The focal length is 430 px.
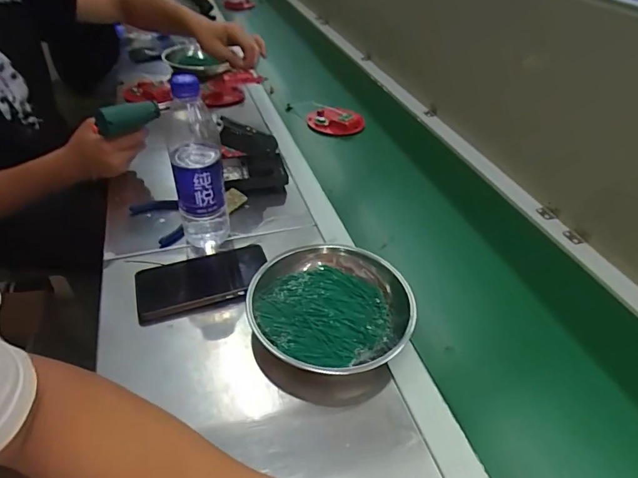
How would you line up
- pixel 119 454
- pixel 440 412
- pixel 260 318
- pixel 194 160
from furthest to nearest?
pixel 194 160 → pixel 260 318 → pixel 440 412 → pixel 119 454

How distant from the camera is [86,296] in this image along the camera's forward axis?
108.6 centimetres

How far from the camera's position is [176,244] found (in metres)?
0.612

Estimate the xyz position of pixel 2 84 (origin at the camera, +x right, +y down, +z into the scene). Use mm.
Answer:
(-643, -313, 870)

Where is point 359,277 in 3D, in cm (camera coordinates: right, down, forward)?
(5.2, 5.0, 55.2)

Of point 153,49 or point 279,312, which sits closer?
point 279,312

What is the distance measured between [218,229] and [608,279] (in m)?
0.569

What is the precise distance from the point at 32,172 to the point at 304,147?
0.533 metres

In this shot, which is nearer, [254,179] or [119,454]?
[119,454]

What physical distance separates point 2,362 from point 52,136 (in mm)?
863

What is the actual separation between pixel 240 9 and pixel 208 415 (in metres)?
1.874

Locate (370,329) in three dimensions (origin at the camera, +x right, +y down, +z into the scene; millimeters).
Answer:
(59, 104, 494)

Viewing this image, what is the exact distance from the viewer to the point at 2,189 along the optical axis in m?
0.790

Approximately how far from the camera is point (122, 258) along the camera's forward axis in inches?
23.04

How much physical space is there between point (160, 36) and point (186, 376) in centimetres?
134.1

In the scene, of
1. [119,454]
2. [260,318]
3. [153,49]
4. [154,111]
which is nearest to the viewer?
[119,454]

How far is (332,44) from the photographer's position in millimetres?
1645

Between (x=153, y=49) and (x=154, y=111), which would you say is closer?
(x=154, y=111)

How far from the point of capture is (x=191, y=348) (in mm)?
483

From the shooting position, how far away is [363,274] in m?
0.541

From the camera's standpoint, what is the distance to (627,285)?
1.995 ft

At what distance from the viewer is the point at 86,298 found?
1.081 meters

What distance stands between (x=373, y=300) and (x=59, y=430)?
0.340m
